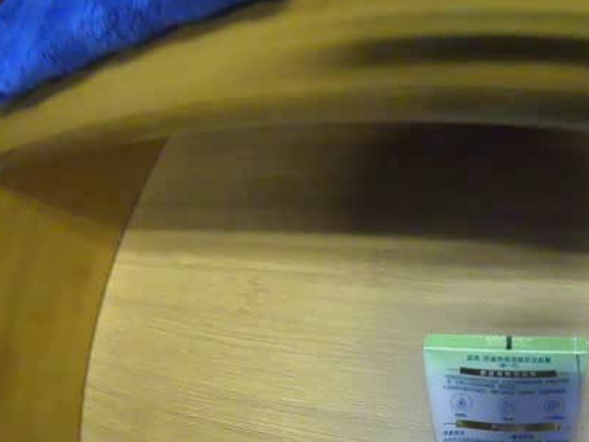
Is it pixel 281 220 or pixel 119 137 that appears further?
pixel 281 220

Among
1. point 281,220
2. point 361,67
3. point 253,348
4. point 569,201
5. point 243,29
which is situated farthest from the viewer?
point 281,220

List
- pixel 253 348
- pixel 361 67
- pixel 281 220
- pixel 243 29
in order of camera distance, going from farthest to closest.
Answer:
pixel 281 220
pixel 253 348
pixel 243 29
pixel 361 67

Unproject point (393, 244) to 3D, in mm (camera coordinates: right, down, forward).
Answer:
(46, 13, 217)

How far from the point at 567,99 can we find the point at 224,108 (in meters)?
0.086

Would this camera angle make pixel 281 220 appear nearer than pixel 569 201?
No

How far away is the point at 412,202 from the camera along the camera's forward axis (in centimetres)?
22.4

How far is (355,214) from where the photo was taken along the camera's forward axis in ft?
0.766

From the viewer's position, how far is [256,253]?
0.811 ft

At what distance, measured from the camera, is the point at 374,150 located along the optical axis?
249 millimetres

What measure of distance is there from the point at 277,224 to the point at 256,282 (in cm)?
3.5

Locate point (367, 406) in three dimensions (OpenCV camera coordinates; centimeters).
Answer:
(2.7, 8.8, 18.3)

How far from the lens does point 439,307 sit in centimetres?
19.3

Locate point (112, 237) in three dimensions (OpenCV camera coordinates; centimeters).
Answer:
(-11.8, 0.5, 28.7)

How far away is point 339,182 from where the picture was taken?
9.72 inches

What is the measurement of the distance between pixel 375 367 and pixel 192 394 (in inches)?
3.86

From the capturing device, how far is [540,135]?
21.8cm

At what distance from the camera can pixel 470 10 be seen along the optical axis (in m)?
0.112

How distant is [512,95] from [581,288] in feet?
0.412

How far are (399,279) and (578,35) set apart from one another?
143mm

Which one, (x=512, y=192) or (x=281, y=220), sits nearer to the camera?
(x=512, y=192)

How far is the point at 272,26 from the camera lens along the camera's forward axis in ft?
0.457

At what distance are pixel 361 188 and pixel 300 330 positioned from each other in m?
0.085
